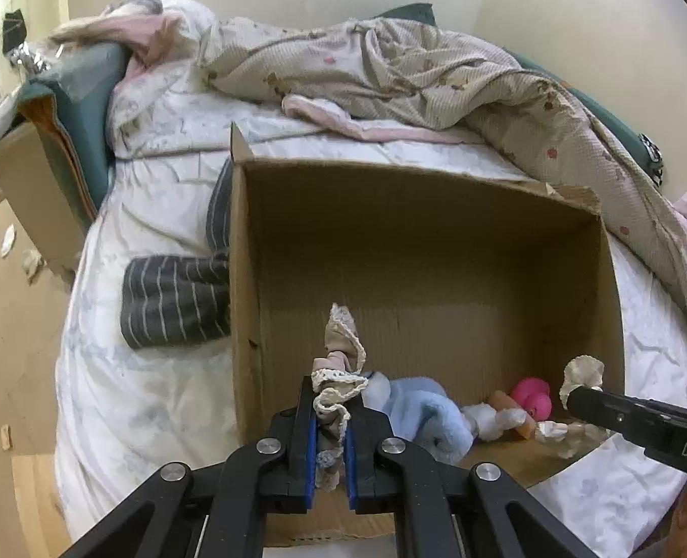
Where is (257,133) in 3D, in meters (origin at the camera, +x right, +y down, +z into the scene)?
(-0.144, -0.254, 0.481)

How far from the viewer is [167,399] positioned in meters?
0.206

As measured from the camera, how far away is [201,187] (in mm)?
384

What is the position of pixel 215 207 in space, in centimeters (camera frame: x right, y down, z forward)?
(-13.5, -7.9, 30.9)

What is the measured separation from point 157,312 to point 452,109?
24.34 inches

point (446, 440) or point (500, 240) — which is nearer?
point (446, 440)

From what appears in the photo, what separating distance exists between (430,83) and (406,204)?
54.9 cm

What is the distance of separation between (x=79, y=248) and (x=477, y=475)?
97.1 cm

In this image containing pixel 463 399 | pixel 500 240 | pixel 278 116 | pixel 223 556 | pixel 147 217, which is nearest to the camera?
pixel 223 556

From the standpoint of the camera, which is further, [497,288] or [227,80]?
[227,80]

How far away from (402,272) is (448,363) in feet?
0.276

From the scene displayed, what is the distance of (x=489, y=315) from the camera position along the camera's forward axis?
260mm

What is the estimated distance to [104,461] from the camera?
15.9cm

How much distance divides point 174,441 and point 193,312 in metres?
0.108

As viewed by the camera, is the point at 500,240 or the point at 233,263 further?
the point at 500,240

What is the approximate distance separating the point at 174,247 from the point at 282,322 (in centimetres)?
17.5

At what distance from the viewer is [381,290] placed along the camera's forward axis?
0.245m

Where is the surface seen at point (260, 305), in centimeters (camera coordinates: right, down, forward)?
(-6.1, 1.9, 22.4)

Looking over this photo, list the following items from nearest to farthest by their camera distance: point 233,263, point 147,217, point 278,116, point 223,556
point 223,556 → point 233,263 → point 147,217 → point 278,116

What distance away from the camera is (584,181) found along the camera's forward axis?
0.482 m

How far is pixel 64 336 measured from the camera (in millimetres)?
217

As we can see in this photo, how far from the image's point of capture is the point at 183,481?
5.7cm

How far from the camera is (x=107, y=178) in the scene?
37.0 cm
